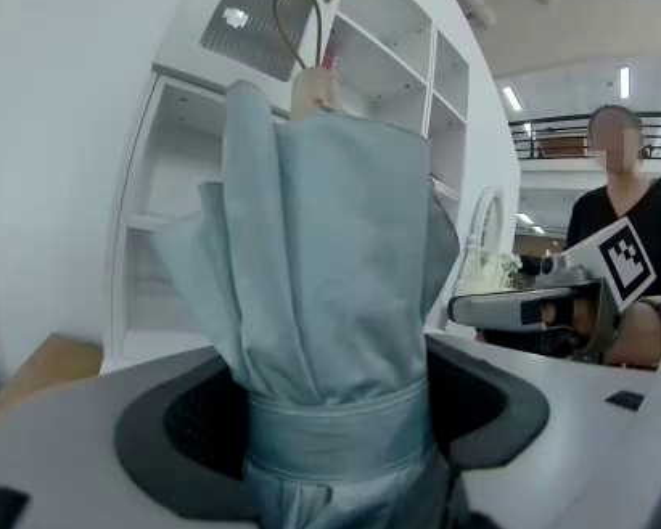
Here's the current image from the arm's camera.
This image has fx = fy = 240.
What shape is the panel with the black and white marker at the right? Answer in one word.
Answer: Square
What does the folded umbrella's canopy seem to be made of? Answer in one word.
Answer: Fabric
Along the viewing direction, how far away is the umbrella at [330, 278] in millimeters?
Answer: about 78 mm
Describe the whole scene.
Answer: A folded blue-grey umbrella fills the middle of the view, held upright above a pale desk with white shelving behind it. On the right, a person in a dark top holds a device with a black and white marker on it. Behind the person is an upper level with a railing and bright ceiling lights.
